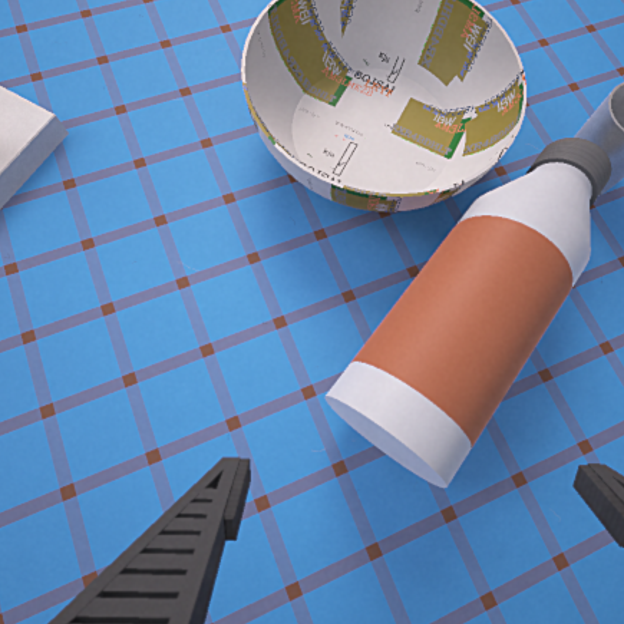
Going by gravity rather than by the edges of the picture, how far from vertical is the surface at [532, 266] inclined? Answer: Approx. 81 deg
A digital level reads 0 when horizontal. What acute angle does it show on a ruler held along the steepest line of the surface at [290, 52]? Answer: Approx. 57 deg
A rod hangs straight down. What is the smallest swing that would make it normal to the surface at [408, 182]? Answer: Approx. 0 deg
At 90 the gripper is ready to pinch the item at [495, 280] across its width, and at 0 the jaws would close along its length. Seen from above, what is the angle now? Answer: Approx. 54 deg
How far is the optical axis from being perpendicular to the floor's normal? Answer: Approx. 72 deg
